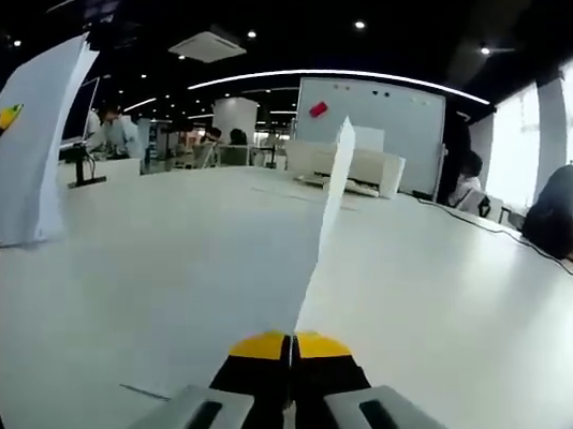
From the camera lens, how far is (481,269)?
0.224 metres

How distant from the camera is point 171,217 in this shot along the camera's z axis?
29.9cm

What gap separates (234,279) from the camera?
0.564 ft

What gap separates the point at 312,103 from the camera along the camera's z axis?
1.252m

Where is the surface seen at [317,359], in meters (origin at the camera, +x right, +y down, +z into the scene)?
(0.012, 0.058, 0.077)

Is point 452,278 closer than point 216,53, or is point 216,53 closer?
point 452,278

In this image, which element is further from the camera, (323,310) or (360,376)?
(323,310)

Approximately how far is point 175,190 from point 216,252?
0.338 m

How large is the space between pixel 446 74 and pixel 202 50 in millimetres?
3976

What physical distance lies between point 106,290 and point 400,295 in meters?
0.240

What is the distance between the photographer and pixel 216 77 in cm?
423.8

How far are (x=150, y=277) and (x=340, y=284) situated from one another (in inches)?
6.25

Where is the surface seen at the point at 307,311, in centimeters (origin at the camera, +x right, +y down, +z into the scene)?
(1.4, 6.6, 14.3)

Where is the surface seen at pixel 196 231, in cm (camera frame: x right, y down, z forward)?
(-10.9, 1.9, 26.0)

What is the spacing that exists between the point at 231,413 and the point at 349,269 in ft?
0.591

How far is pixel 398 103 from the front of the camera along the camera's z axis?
3.407ft

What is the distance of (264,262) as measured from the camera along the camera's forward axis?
20.6cm

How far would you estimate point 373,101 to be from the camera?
1.097 metres

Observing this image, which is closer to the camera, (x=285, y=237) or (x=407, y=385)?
(x=407, y=385)

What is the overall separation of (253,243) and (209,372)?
0.535 feet

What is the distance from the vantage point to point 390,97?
3.448ft

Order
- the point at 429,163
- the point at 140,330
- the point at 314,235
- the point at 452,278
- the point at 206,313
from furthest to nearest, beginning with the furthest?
the point at 429,163
the point at 314,235
the point at 452,278
the point at 206,313
the point at 140,330

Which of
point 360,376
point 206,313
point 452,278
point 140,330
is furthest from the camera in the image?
point 452,278
